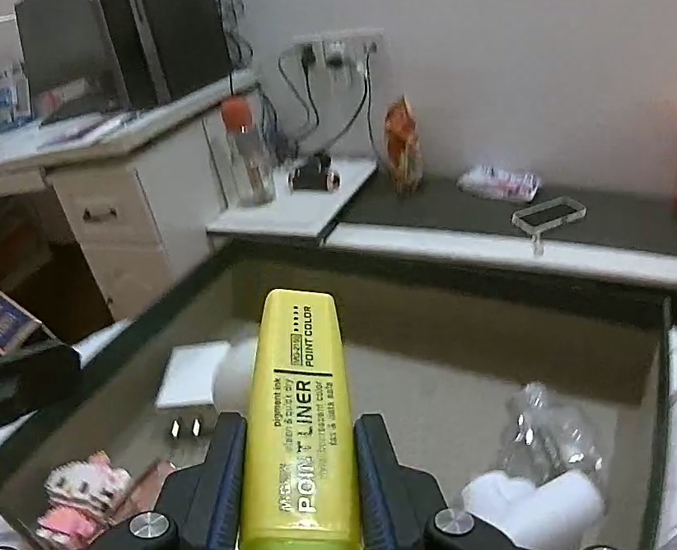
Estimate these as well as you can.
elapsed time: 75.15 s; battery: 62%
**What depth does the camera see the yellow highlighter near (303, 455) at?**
About 4.0 in from the camera.

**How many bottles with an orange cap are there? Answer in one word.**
One

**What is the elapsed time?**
The elapsed time is 75.15 s.

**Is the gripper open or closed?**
The gripper is partly open, with its fingers on either side of a highlighter.

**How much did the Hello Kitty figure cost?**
I can't tell its price from the photo.

